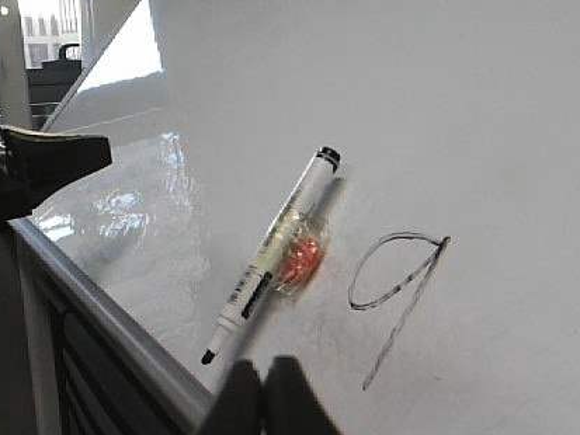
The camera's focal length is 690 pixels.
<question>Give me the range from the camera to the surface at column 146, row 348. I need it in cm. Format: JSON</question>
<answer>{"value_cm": 45.6}</answer>
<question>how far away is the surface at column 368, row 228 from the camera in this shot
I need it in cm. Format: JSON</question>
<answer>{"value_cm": 36.5}</answer>
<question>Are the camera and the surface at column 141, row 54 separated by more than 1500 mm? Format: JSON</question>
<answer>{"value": false}</answer>
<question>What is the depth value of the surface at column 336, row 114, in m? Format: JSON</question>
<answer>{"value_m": 0.447}</answer>
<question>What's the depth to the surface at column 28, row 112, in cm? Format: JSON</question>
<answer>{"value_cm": 97.3}</answer>
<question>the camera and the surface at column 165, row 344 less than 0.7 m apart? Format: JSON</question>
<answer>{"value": true}</answer>
